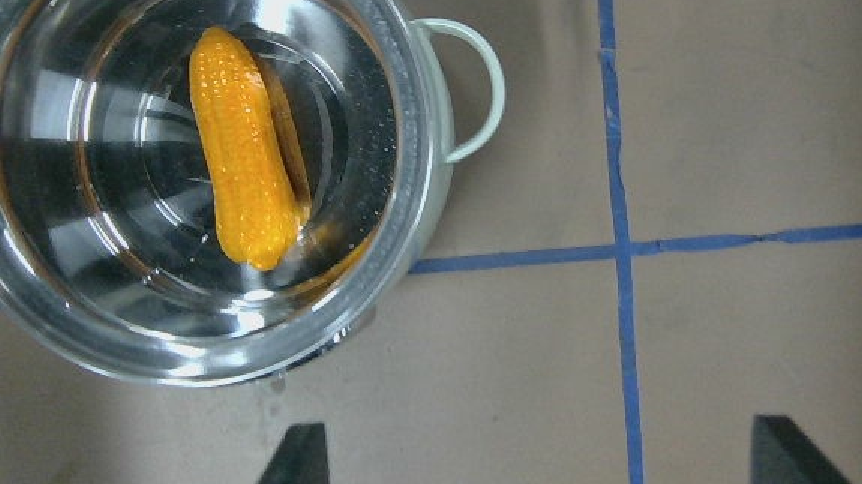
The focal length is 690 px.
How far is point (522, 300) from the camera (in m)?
0.46
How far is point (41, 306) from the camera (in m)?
0.34
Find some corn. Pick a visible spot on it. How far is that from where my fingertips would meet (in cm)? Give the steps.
Where the fingertips would meet: pixel (535, 440), depth ≈ 16.0 cm
Corn: pixel (258, 213), depth ≈ 37.7 cm
Forward = object depth - fingertip depth = 37.7 - 16.0 = 21.7 cm
Right of the fingertips ≈ -13.6 cm
Down from the fingertips ≈ -4.2 cm
Distance = sqrt(forward^2 + right^2 + down^2) = sqrt(21.7^2 + (-13.6)^2 + (-4.2)^2) = 26.0 cm
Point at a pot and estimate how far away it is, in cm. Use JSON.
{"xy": [117, 274], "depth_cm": 37.7}
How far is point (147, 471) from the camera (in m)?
0.47
